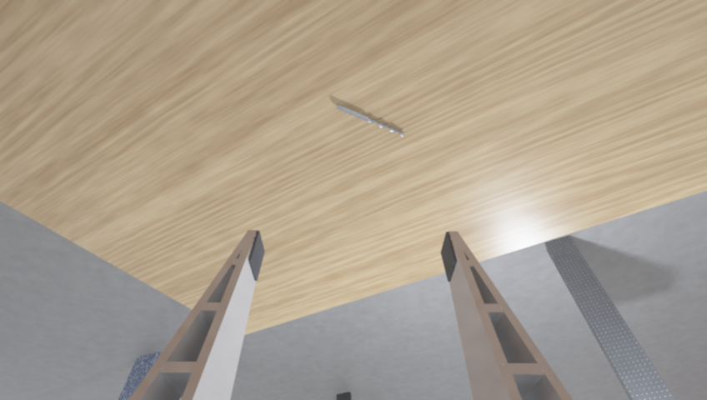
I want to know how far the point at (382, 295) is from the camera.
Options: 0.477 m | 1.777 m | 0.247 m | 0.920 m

1.777 m

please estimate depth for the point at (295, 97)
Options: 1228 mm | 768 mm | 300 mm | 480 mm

300 mm

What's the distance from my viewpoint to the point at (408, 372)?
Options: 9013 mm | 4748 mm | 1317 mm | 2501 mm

2501 mm

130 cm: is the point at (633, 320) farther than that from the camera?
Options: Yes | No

Yes

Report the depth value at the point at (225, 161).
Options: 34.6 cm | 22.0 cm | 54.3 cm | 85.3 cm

34.6 cm

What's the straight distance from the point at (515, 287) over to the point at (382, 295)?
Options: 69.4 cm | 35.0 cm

69.4 cm

